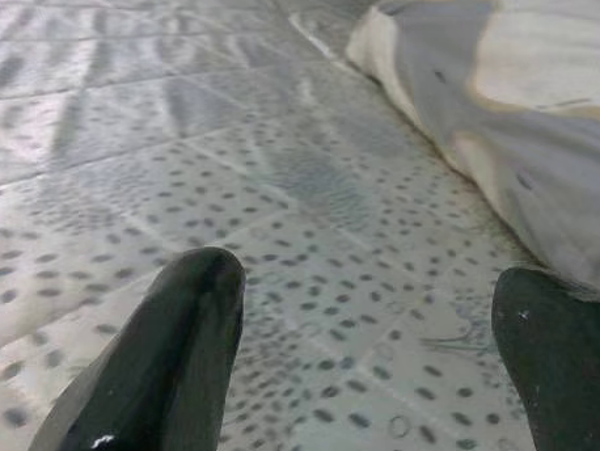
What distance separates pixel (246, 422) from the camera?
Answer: Roughly 20.0 centimetres.
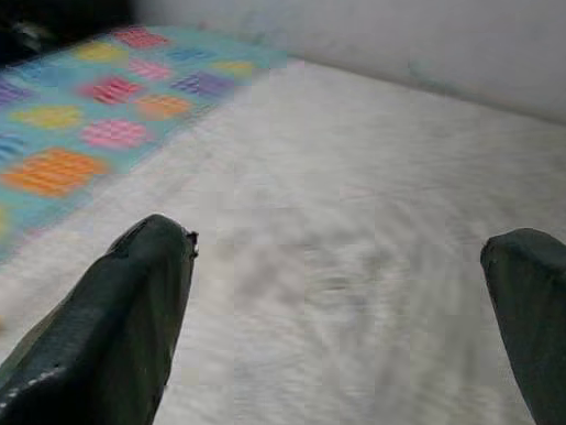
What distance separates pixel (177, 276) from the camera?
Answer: Roughly 9.0 centimetres.
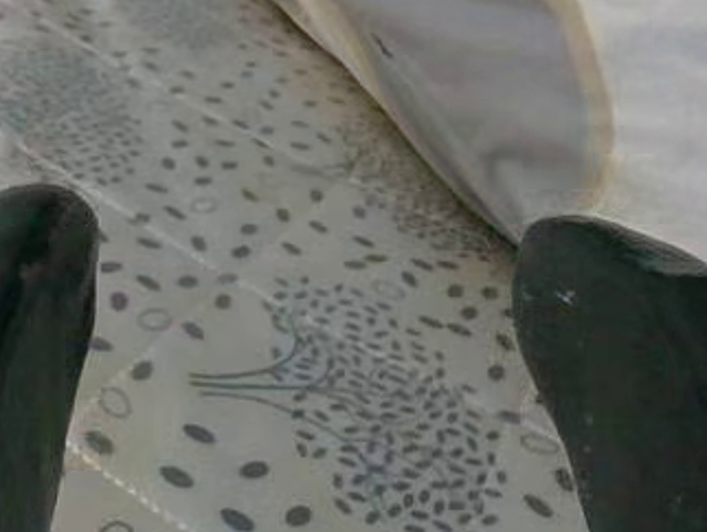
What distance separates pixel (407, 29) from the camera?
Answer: Roughly 34.9 centimetres.
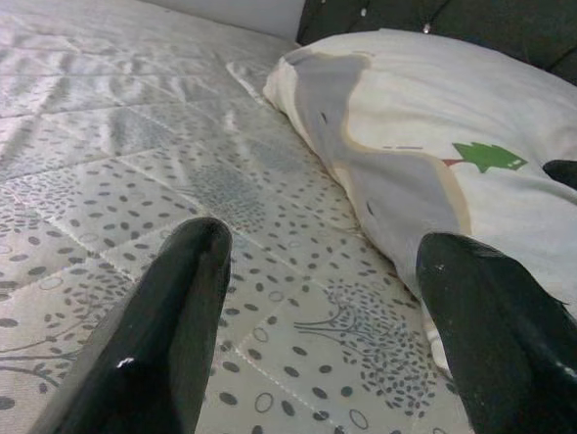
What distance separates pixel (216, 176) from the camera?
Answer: Roughly 38.8 centimetres.
